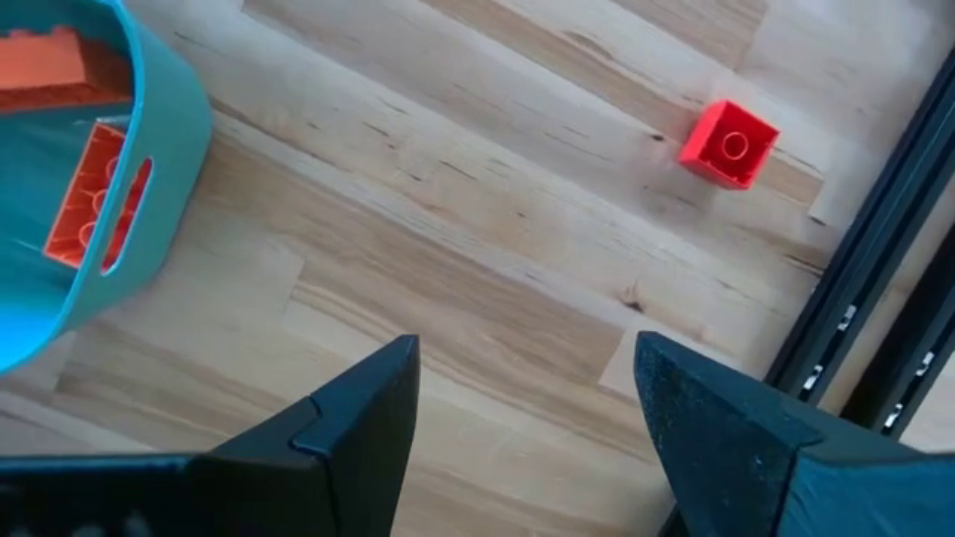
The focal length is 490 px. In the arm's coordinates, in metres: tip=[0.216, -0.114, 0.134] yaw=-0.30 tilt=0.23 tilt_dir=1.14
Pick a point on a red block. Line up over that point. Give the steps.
Red block: at (724, 154)
Going straight down, the gripper lands at: (497, 267)
Offset right in the image ≈ 0.111 m
Offset up in the image ≈ 0.057 m
Image right, in the arm's axes = (cos(yaw), sin(yaw)) = (cos(-0.30), sin(-0.30)) = (0.955, -0.296)
Image up, in the arm's axes = (-sin(yaw), cos(yaw)) = (0.296, 0.955)
Move = offset right * image right + offset up * image up = 0.111 * (0.955, -0.296) + 0.057 * (0.296, 0.955) = (0.123, 0.022) m
Target = tip + move = (0.216, -0.114) + (0.123, 0.022) = (0.339, -0.092) m
Length of the move = sqrt(0.123^2 + 0.022^2) = 0.125 m
Lined up to begin with (within 0.02 m)? 0.125 >= 0.02, so no
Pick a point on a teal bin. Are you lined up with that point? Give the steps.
Teal bin: at (35, 312)
Going straight down, the gripper lands at: (497, 267)
Offset right in the image ≈ -0.206 m
Offset up in the image ≈ -0.014 m
Image right, in the arm's axes = (cos(yaw), sin(yaw)) = (cos(-0.30), sin(-0.30)) = (0.955, -0.296)
Image up, in the arm's axes = (-sin(yaw), cos(yaw)) = (0.296, 0.955)
Move = offset right * image right + offset up * image up = -0.206 * (0.955, -0.296) + (-0.014) * (0.296, 0.955) = (-0.201, 0.048) m
Target = tip + move = (0.216, -0.114) + (-0.201, 0.048) = (0.015, -0.066) m
Length of the move = sqrt((-0.201)^2 + 0.048^2) = 0.207 m
Lined up (within 0.02 m)? 0.207 >= 0.02, so no
